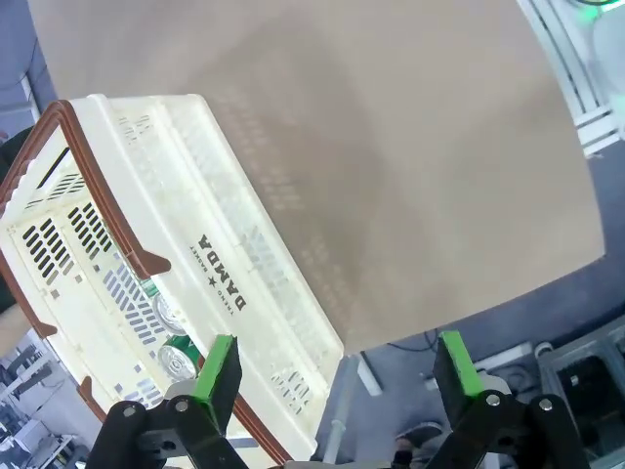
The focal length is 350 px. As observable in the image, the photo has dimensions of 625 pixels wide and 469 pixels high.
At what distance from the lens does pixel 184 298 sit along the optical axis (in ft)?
0.81

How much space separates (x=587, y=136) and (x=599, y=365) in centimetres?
115.3

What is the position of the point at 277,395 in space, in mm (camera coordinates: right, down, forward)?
(-30, 136, 290)

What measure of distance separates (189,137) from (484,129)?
0.30 m

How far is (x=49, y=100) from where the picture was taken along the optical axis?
1513mm

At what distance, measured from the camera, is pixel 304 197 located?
39.3 centimetres

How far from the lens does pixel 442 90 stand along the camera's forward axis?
1.034 ft

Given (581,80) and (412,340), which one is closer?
(581,80)

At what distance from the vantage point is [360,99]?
0.34m

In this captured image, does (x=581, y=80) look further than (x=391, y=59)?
Yes

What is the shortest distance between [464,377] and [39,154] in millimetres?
330

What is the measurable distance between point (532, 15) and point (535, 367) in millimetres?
1476

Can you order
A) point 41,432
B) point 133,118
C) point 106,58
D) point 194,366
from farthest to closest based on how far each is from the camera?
point 41,432, point 106,58, point 194,366, point 133,118

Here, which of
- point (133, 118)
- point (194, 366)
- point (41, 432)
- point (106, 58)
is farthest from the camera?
point (41, 432)

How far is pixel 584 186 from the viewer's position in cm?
30.3

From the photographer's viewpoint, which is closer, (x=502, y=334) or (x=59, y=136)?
(x=59, y=136)

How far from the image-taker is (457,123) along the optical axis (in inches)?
12.72

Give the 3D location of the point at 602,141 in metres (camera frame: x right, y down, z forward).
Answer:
(0.430, -0.147, 0.382)

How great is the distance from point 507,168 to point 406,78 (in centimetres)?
13.9

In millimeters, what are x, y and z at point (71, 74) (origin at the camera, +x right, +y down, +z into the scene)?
(-371, -256, 415)

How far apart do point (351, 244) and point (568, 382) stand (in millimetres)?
1282

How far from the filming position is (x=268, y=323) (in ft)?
1.11

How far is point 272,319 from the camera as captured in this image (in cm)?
34.7
